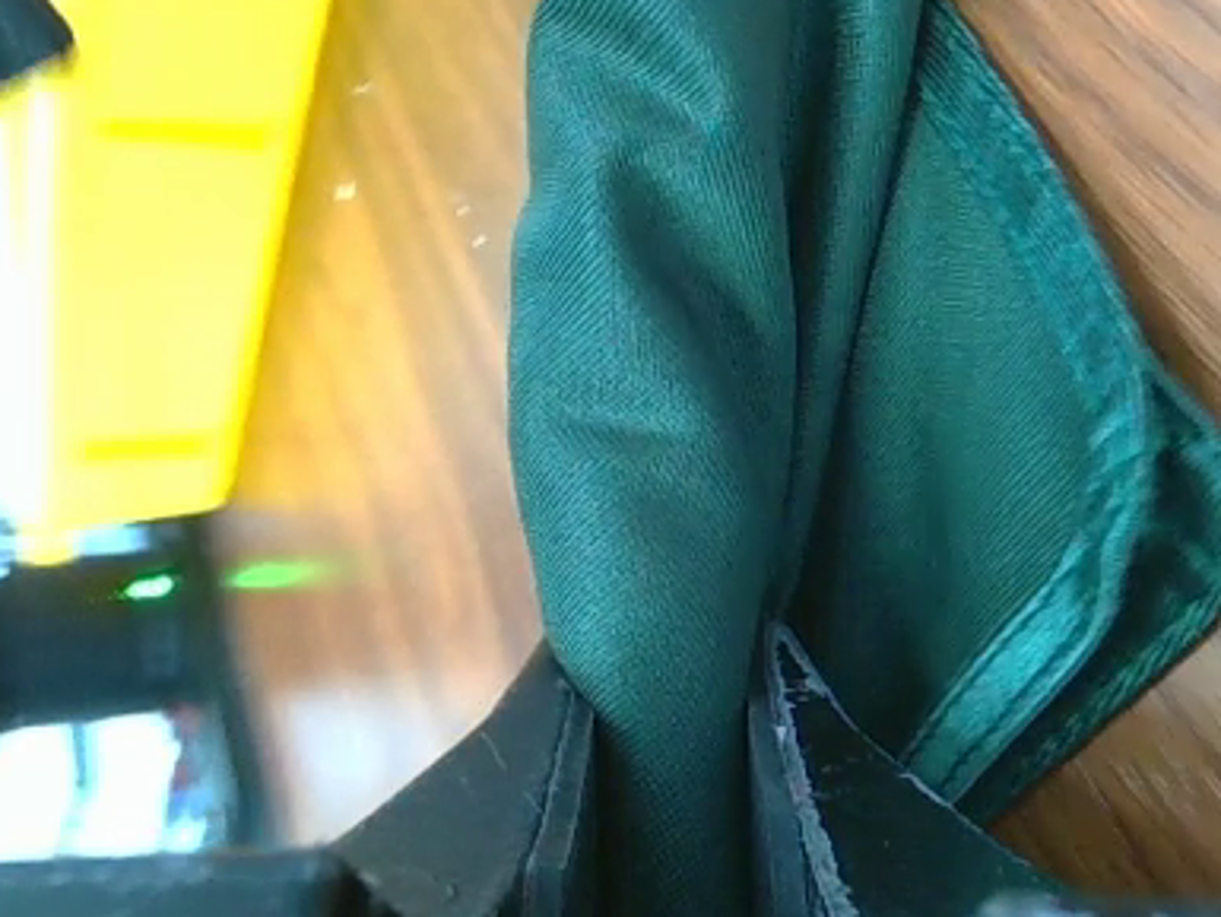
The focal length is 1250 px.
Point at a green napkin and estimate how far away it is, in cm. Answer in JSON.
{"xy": [842, 391], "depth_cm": 13.5}
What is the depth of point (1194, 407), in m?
0.10
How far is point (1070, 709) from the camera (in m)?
0.11
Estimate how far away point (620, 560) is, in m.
0.11
